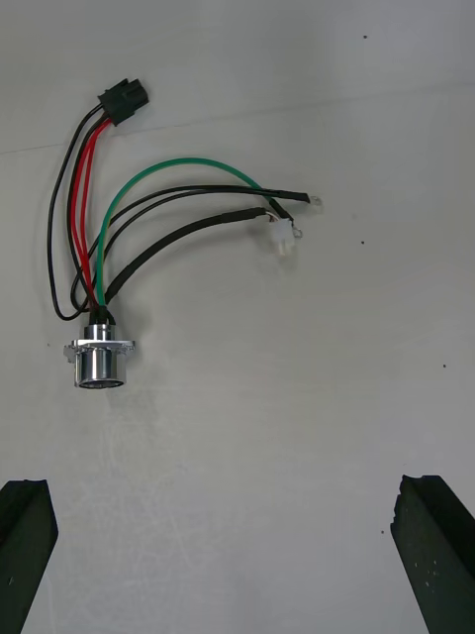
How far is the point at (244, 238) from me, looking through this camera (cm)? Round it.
22 cm
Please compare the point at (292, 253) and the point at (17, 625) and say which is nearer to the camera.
the point at (17, 625)
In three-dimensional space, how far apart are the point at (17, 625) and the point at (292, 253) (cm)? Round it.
19 cm
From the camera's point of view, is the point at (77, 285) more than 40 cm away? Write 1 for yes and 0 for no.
0
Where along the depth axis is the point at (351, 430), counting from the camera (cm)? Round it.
23 cm
